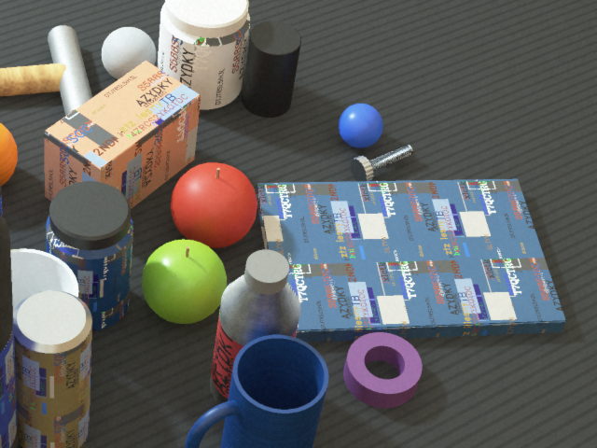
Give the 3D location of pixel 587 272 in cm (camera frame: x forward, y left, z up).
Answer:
(118.5, -24.7, -4.1)

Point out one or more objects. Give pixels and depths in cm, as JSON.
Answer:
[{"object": "can", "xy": [52, 370], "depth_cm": 91.1}, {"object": "ball", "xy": [127, 50], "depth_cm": 123.4}]

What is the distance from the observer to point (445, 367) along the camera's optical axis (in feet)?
3.595

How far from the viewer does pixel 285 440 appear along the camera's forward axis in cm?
94.6

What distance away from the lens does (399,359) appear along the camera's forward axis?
3.540 ft

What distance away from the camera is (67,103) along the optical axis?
3.977 ft

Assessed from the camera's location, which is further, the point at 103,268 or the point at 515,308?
the point at 515,308

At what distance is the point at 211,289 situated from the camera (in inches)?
41.65

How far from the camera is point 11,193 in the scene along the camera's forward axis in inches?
45.70

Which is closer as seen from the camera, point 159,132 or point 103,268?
point 103,268

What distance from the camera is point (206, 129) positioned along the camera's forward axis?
1.243m

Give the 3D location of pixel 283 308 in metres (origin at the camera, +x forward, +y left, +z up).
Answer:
(0.968, 0.011, -0.059)

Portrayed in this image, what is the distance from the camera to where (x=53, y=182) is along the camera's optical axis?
1.141 m

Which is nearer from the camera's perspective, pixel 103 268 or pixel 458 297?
pixel 103 268

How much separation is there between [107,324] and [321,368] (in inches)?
7.92

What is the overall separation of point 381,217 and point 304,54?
0.751ft

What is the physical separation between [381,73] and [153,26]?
224 mm

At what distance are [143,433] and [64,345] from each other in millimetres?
146
